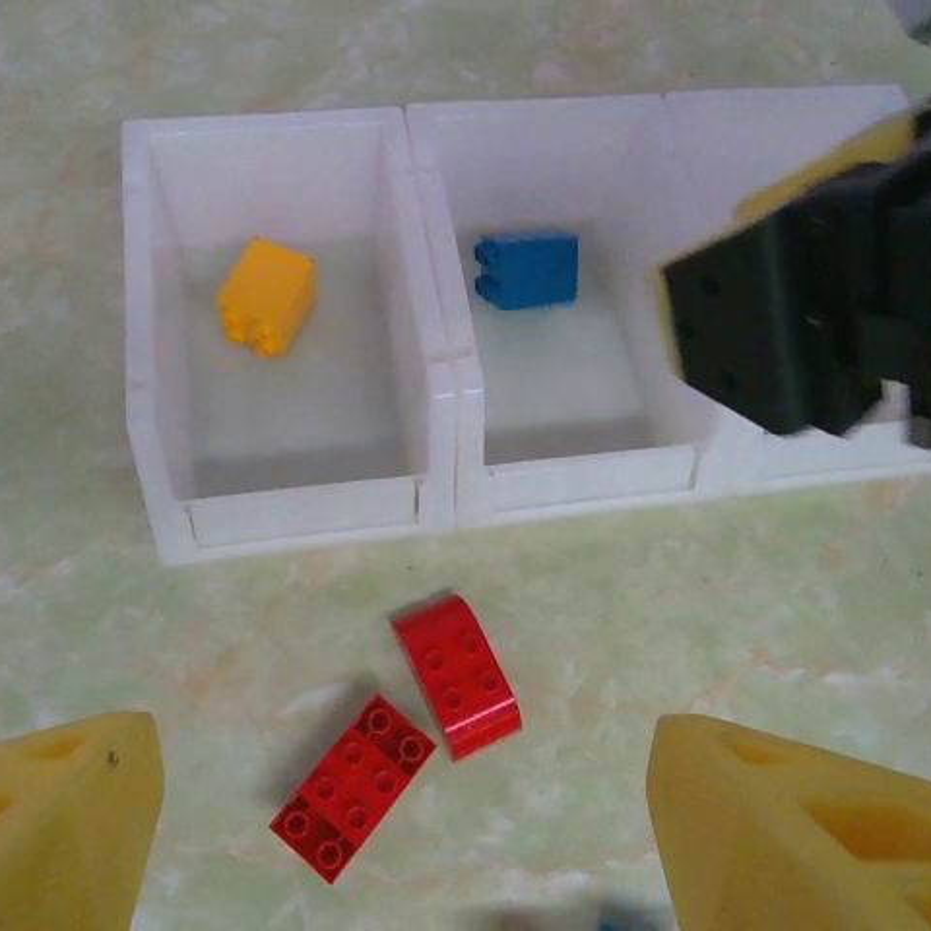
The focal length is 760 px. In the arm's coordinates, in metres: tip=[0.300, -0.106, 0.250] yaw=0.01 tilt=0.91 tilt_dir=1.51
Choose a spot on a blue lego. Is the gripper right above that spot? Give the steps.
Blue lego: pixel (532, 270)
Spot straight below the gripper: (353, 755)
Gap right in the image: about 0.077 m
Gap up in the image: about 0.220 m
Image right, in the arm's axes = (cos(yaw), sin(yaw)) = (cos(0.01), sin(0.01)) = (1.000, 0.010)
Image up, in the arm's axes = (-sin(yaw), cos(yaw)) = (-0.010, 1.000)
Move = gap right * image right + gap up * image up = 0.077 * (1.000, 0.010) + 0.220 * (-0.010, 1.000) = (0.075, 0.221) m
Target = tip + move = (0.300, -0.106) + (0.075, 0.221) = (0.375, 0.115) m
Length of the move = sqrt(0.075^2 + 0.221^2) = 0.233 m
Lined up (within 0.02 m)? 0.233 >= 0.02, so no
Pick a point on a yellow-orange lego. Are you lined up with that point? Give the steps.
Yellow-orange lego: pixel (268, 295)
Spot straight below the gripper: (353, 755)
Gap right in the image: about -0.046 m
Gap up in the image: about 0.194 m
Image right, in the arm's axes = (cos(yaw), sin(yaw)) = (cos(0.01), sin(0.01)) = (1.000, 0.010)
Image up, in the arm's axes = (-sin(yaw), cos(yaw)) = (-0.010, 1.000)
Move = gap right * image right + gap up * image up = -0.046 * (1.000, 0.010) + 0.194 * (-0.010, 1.000) = (-0.048, 0.194) m
Target = tip + move = (0.300, -0.106) + (-0.048, 0.194) = (0.252, 0.088) m
Length of the move = sqrt((-0.048)^2 + 0.194^2) = 0.200 m
Lined up (within 0.02 m)? 0.200 >= 0.02, so no
